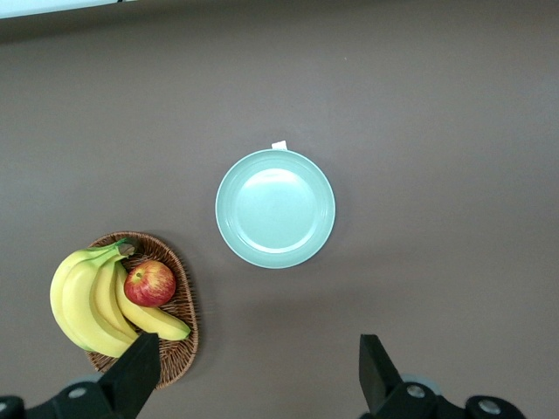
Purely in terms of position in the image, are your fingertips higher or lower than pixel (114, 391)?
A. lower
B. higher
B
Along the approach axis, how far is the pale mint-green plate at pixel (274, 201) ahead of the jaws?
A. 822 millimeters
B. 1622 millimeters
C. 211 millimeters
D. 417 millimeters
D
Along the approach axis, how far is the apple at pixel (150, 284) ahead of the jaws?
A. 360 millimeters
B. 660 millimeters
A
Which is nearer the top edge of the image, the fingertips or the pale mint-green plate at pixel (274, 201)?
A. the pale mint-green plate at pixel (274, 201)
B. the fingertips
A
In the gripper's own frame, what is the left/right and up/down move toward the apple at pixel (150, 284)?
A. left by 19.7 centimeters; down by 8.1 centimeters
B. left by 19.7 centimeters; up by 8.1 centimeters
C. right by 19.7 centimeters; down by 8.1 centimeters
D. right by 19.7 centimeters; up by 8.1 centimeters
A
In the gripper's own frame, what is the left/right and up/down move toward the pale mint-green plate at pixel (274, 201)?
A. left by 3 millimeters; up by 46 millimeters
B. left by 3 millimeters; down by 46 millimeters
A
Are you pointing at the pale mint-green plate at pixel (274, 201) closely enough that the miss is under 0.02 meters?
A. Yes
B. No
B
